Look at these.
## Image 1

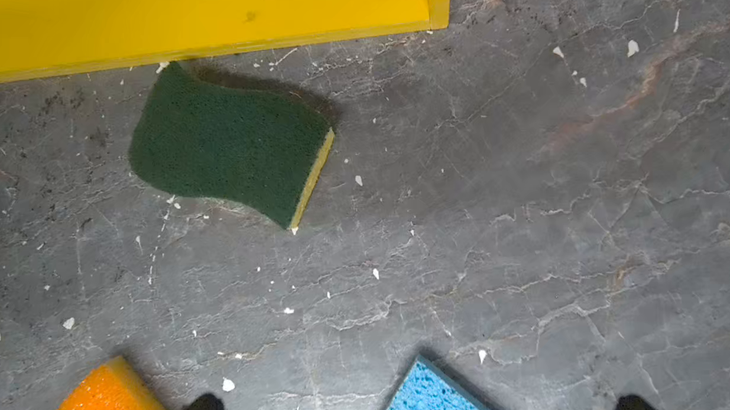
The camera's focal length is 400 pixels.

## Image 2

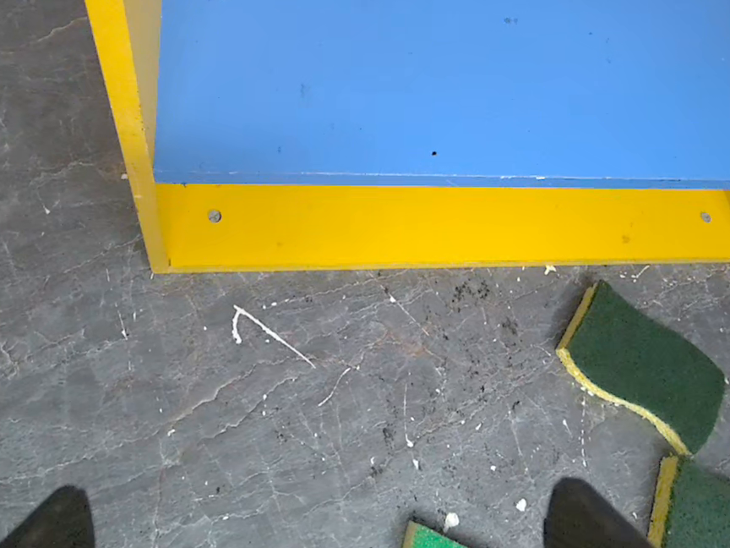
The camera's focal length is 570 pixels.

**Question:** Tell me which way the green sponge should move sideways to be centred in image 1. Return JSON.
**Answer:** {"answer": "right"}

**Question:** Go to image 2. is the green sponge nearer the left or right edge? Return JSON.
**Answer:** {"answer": "right"}

